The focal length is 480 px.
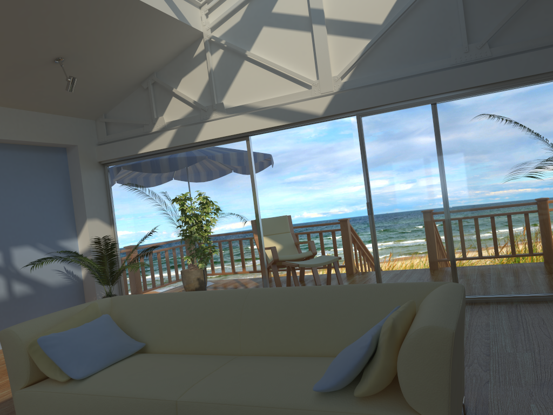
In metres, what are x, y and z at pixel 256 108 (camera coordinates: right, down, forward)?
(-0.22, -1.11, 5.35)

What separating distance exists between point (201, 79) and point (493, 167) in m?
3.37

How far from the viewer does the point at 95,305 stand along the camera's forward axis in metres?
3.07

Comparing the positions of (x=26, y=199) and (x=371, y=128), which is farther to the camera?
(x=26, y=199)

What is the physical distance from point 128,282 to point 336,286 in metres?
4.35

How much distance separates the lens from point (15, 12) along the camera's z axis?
401cm

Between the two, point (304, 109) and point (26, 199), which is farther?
point (26, 199)

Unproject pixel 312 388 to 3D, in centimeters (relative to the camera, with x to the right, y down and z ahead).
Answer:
(15, 73, 194)

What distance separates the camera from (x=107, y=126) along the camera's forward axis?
6.31 metres

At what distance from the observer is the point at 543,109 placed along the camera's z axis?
4232mm

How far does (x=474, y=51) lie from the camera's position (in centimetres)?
441

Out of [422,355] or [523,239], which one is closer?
[422,355]

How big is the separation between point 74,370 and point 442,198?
11.6ft

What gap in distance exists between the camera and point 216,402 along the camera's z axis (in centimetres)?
208

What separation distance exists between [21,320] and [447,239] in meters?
4.61

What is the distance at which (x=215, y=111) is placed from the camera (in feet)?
18.3

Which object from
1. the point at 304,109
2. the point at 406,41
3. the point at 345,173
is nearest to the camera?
the point at 406,41

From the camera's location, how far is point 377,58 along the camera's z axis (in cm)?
483

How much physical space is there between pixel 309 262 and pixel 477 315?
7.48ft

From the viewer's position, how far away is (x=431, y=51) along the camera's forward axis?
4616 millimetres

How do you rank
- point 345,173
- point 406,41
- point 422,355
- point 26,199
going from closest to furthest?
point 422,355, point 406,41, point 26,199, point 345,173

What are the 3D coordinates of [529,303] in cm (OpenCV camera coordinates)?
(226, 85, 427)

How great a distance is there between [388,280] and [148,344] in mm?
2704
